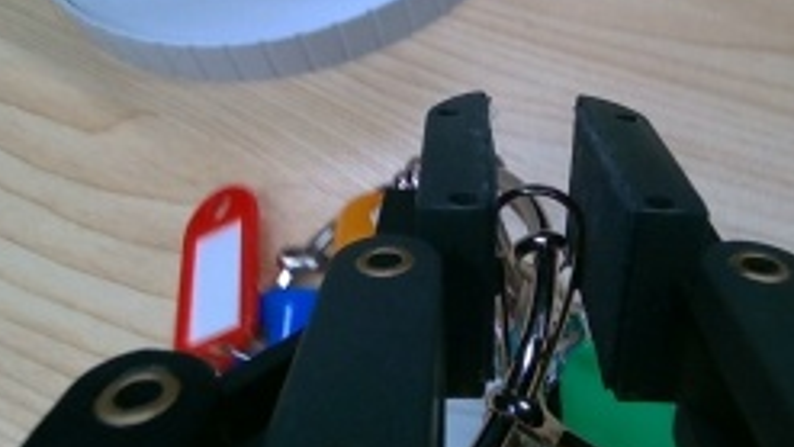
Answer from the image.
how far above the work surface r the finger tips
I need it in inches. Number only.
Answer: 2.1
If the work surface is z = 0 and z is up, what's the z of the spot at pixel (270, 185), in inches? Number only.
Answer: 0.0
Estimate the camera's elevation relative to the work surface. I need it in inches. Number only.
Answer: 6.0
